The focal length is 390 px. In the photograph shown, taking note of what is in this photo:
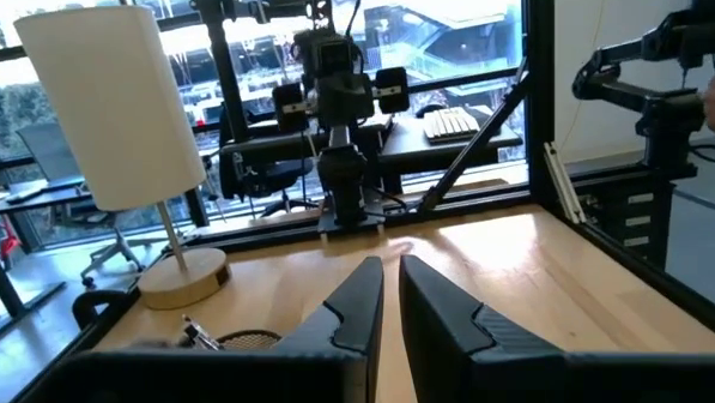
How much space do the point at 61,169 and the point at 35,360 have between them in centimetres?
136.6

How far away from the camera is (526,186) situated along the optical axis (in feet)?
2.50

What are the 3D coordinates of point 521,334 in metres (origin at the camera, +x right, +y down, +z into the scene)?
(0.027, 0.022, 0.063)

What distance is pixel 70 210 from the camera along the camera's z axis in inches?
114.68

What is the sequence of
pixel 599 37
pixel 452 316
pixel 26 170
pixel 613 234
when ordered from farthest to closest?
pixel 26 170 > pixel 599 37 > pixel 613 234 > pixel 452 316

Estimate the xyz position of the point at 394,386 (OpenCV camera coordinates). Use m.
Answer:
(0.037, 0.184, 0.382)

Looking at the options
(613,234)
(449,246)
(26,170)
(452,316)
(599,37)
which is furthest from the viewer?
(26,170)

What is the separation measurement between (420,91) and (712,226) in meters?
2.24

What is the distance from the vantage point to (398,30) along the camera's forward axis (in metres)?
3.33

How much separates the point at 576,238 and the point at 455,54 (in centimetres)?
313.2

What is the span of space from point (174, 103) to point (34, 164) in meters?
3.93

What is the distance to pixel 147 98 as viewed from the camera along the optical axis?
1.701 ft

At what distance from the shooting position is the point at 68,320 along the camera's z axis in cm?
253.8

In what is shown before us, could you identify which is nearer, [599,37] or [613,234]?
[613,234]

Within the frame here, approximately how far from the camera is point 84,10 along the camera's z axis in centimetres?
46.0

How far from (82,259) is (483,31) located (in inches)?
159.46

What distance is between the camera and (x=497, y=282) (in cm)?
51.8

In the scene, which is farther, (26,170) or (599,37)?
(26,170)

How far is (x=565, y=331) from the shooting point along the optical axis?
41.2 cm

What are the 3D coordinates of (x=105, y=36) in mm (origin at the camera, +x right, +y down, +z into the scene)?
(-311, -204, 478)

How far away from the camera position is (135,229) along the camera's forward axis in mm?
3428

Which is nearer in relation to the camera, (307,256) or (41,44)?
(41,44)

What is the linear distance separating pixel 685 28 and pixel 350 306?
2.637 feet
